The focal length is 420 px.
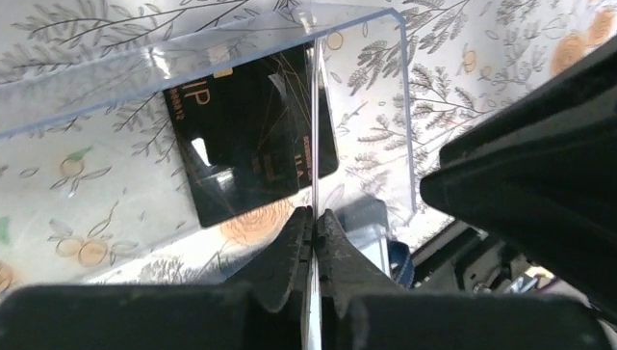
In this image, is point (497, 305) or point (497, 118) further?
point (497, 118)

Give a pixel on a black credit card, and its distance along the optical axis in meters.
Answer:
(238,149), 0.199 meters

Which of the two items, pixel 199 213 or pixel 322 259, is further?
pixel 199 213

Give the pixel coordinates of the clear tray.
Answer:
(149,73)

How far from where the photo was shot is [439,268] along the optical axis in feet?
1.045

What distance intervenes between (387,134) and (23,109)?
0.177m

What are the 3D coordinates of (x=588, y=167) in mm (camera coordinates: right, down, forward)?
(74, -2, 107)

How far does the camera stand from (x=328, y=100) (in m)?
0.217

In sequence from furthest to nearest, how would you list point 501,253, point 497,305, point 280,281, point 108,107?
point 501,253 > point 108,107 > point 280,281 > point 497,305

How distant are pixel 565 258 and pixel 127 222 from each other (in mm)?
174

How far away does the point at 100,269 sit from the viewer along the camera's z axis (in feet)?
0.633

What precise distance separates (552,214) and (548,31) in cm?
21.6

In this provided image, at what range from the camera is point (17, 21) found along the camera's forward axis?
0.143m

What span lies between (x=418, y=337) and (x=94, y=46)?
16.6 centimetres

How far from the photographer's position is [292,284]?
3.16 inches

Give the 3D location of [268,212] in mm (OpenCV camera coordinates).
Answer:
(-22, 20, 226)

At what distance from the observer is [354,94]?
223 millimetres

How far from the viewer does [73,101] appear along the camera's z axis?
147 mm

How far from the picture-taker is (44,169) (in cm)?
16.5
